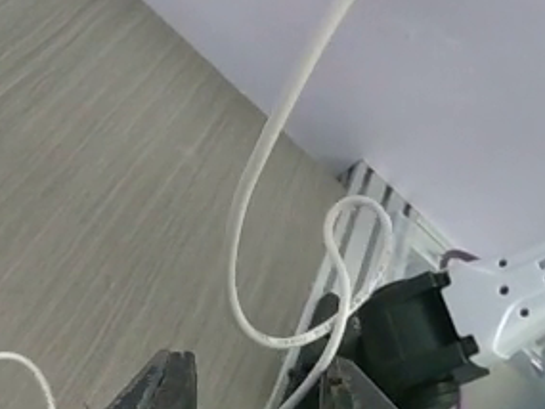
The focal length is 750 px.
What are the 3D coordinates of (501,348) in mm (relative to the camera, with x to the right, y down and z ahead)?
(142, 89, 456)

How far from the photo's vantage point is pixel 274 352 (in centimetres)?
58.0

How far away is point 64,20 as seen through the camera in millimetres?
631

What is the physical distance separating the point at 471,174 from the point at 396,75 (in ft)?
0.443

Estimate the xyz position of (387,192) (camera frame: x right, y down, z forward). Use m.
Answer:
(0.125, -0.012, 0.823)

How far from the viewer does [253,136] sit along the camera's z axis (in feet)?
2.354

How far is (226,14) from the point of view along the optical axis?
753 mm

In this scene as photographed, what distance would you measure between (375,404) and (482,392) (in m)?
0.671

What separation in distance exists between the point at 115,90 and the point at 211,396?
0.266 m

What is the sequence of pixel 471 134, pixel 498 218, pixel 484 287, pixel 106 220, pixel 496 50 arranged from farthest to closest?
pixel 498 218 → pixel 471 134 → pixel 496 50 → pixel 106 220 → pixel 484 287

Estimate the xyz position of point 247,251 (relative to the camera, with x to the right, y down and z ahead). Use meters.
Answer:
(-0.020, 0.040, 0.624)

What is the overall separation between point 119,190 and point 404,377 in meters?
0.251

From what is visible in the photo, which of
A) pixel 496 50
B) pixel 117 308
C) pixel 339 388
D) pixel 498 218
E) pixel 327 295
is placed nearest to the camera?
pixel 339 388

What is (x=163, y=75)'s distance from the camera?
680 millimetres

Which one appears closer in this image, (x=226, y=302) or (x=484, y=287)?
(x=484, y=287)

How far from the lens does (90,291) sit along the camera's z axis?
49.8 cm

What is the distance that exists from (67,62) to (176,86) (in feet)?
0.358

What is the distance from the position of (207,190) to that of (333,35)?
0.714 ft

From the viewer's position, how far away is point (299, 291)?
63.8 cm

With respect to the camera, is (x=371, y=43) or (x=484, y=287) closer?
(x=484, y=287)

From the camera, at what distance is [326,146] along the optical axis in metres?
0.817

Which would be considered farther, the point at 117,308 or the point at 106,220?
the point at 106,220

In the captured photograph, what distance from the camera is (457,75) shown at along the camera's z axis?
732 mm
